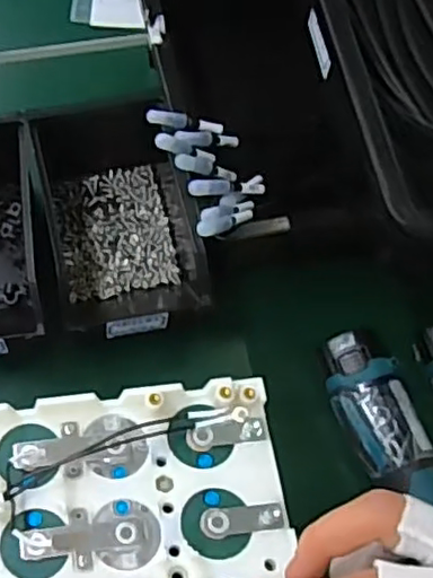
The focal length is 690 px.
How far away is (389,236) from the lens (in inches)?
21.57

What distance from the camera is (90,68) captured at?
653mm

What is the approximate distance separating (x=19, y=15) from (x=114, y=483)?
0.516 meters

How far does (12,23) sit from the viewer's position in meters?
0.662

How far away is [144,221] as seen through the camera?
0.560m

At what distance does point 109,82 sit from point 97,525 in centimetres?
45.7

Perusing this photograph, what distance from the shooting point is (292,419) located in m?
0.520

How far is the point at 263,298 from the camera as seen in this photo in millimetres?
531

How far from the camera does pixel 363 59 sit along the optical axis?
0.546m

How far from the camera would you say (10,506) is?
30.0 centimetres

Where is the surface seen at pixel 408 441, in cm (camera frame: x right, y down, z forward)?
(12.0, 10.0, 46.4)

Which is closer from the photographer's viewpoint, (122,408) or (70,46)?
(122,408)

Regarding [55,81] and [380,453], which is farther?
[55,81]

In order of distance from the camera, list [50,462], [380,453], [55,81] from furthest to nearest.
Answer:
[55,81] > [380,453] > [50,462]

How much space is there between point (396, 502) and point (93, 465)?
136 millimetres

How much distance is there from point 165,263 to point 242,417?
0.222 metres

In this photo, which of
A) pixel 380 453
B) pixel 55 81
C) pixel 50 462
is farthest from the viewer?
pixel 55 81

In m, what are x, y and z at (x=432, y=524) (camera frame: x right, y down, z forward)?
(0.080, 0.091, 0.275)

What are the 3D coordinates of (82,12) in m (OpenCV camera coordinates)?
(-0.130, -0.258, 0.671)

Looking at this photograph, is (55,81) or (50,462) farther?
(55,81)

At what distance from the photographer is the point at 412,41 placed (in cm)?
56.6

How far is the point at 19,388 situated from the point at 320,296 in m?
0.236

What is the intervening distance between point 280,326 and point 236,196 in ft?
0.338
